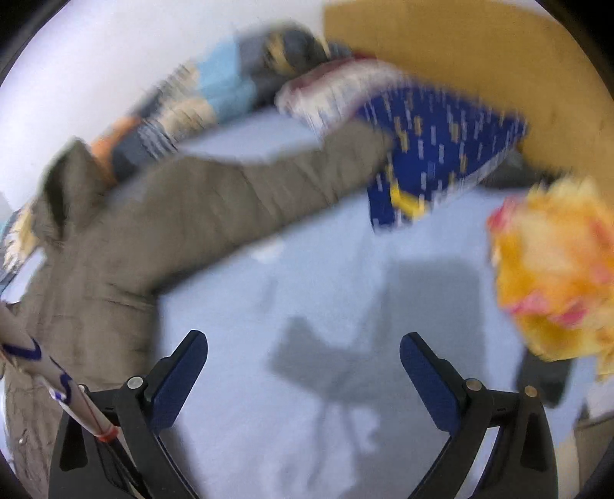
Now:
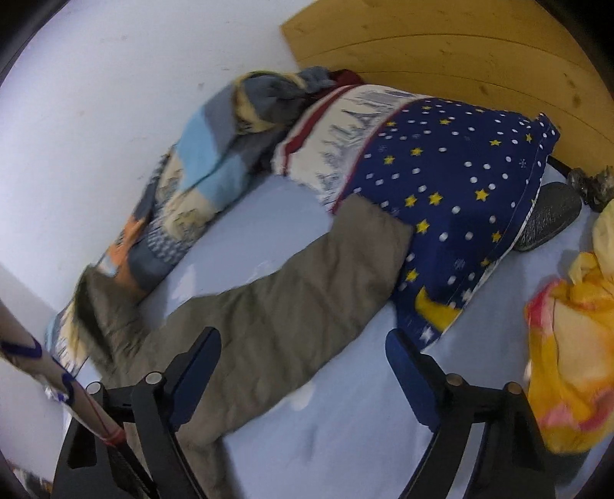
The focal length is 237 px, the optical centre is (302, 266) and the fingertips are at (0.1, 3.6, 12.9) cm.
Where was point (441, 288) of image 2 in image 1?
[413, 186]
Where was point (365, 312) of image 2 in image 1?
[344, 187]
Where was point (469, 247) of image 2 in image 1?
[441, 166]
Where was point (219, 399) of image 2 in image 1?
[177, 232]
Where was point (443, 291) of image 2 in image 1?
[415, 188]
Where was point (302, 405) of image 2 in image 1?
[266, 260]
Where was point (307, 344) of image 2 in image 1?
[284, 198]
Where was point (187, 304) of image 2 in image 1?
[173, 162]
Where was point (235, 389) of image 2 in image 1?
[200, 224]
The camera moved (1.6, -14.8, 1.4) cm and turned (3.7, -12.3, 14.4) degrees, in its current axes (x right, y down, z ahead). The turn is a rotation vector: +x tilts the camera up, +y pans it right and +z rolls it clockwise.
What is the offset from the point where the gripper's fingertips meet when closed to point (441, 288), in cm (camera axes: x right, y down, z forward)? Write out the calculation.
Same point in image 1: (413, 186)
Lens distortion: too large to triangulate
Depth ≈ 22.7 cm
Right of the camera ≈ 15.1 cm
Down from the camera ≈ 2.4 cm
From the fingertips = (right, down, depth) - fingertips = (15.1, 2.4, 22.7) - (0.1, 3.6, 12.9) = (15.0, -1.2, 9.8) cm
Between the fingers? no
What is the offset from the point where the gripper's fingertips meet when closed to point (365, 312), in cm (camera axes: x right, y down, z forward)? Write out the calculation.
Same point in image 1: (344, 187)
Lens distortion: small
With the camera's turn undone = (344, 187) rotated by (-3.7, 12.3, -14.4) degrees = (377, 185)
Shift in y = 185 - 312 = -127 px
Pixels from centre = 185 - 266 = -81 px
Depth = (focal length * move down - pixels from centre * move ahead) / shift = (237 * (-14.8) - (-81) * 1.4) / (-127) = (-3507.6 - (-113.4)) / (-127) = -3394.2 / (-127) = 26.7 cm
Right of the camera ≈ 7.4 cm
Down from the camera ≈ 5.5 cm
From the fingertips = (right, down, depth) - fingertips = (7.4, 5.5, 26.7) - (0.1, 3.6, 12.9) = (7.3, 1.9, 13.8) cm
Between the fingers? no
